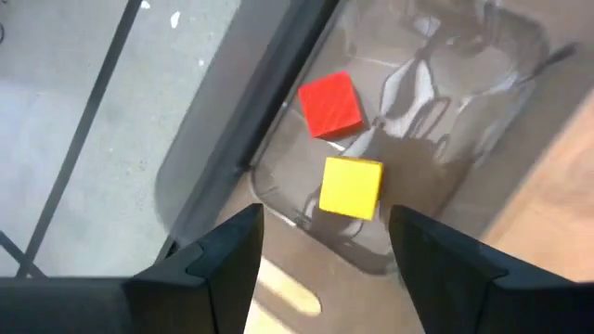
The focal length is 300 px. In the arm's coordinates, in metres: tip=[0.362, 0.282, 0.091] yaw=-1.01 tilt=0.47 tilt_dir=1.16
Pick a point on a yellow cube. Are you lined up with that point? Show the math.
Yellow cube: at (351, 188)
Where the gripper would land: (347, 208)
Error right in the image ~ 0.003 m
Error up in the image ~ 0.010 m
Image right, in the arm's axes = (cos(yaw), sin(yaw)) = (cos(-1.01), sin(-1.01)) = (0.532, -0.847)
Image up, in the arm's axes = (-sin(yaw), cos(yaw)) = (0.847, 0.532)
Move = error right * image right + error up * image up = 0.003 * (0.532, -0.847) + 0.010 * (0.847, 0.532) = (0.010, 0.003) m
New position = tip + move = (0.362, 0.282) + (0.010, 0.003) = (0.372, 0.285) m
Distance to move = sqrt(0.010**2 + 0.003**2) = 0.010 m
Lined up (within 0.02 m)? 0.010 < 0.02, so yes
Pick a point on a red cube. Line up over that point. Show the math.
Red cube: at (330, 105)
Where the gripper would land: (347, 208)
Error right in the image ~ -0.007 m
Error up in the image ~ 0.055 m
Image right, in the arm's axes = (cos(yaw), sin(yaw)) = (cos(-1.01), sin(-1.01)) = (0.532, -0.847)
Image up, in the arm's axes = (-sin(yaw), cos(yaw)) = (0.847, 0.532)
Move = error right * image right + error up * image up = -0.007 * (0.532, -0.847) + 0.055 * (0.847, 0.532) = (0.043, 0.035) m
New position = tip + move = (0.362, 0.282) + (0.043, 0.035) = (0.405, 0.317) m
Distance to move = sqrt(0.043**2 + 0.035**2) = 0.055 m
Lined up to begin with (within 0.02 m)? 0.055 >= 0.02, so no
